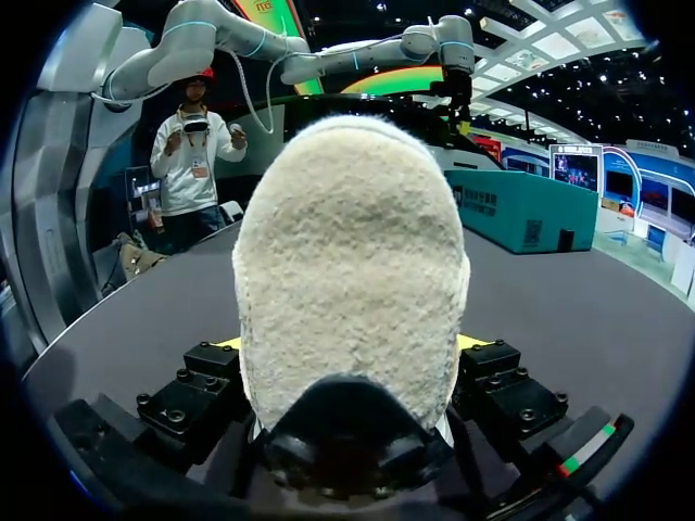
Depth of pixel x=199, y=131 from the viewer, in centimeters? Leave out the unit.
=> 96.6
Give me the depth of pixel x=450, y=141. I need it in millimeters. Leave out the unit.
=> 2354
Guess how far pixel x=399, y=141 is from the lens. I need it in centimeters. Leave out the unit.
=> 5.6
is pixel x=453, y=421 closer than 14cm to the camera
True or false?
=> true
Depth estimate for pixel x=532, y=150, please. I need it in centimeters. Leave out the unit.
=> 454.1
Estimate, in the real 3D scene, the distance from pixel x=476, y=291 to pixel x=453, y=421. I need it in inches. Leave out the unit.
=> 7.2
